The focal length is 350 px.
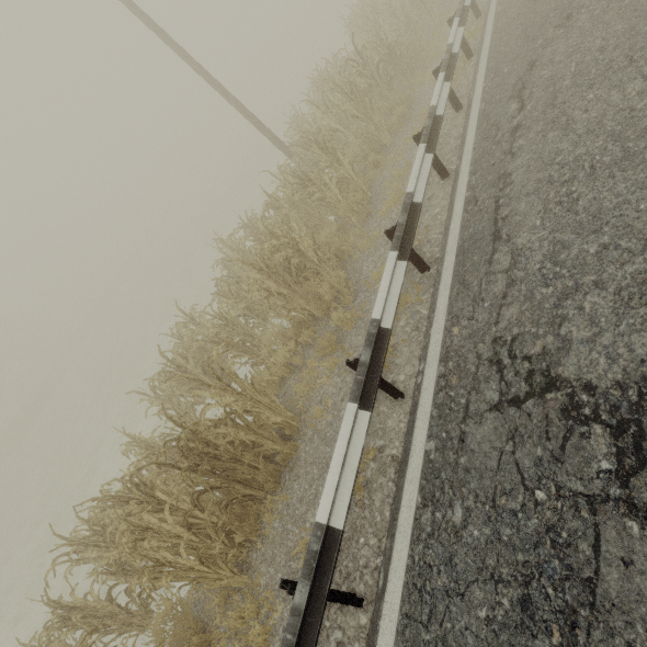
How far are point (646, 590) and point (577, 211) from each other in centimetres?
314

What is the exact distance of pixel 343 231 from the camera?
25.3ft

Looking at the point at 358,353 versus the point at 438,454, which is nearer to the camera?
the point at 438,454

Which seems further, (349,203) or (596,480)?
(349,203)

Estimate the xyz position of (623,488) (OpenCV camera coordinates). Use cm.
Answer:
(188, 104, 225)

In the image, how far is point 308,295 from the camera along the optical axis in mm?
6041

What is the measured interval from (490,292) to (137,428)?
42.4ft

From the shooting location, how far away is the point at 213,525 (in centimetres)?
466

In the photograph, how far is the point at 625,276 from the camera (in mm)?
2907

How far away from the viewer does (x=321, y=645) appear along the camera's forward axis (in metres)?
3.28

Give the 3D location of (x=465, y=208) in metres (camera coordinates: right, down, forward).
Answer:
(1.97, -1.60, 4.94)

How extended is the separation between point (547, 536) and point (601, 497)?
0.43 metres

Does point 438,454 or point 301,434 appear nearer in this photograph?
point 438,454

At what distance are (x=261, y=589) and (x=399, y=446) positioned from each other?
240 cm

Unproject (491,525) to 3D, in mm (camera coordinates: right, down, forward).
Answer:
(1258, 1518, 2665)

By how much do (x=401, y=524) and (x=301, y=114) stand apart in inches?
514

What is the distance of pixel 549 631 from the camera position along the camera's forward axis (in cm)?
215

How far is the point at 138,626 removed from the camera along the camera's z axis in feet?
18.1

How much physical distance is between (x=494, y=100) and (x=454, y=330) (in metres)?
4.49

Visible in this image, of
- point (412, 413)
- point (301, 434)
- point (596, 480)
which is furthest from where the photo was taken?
point (301, 434)

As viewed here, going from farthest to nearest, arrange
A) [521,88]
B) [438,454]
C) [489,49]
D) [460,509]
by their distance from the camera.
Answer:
1. [489,49]
2. [521,88]
3. [438,454]
4. [460,509]

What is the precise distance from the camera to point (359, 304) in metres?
5.83
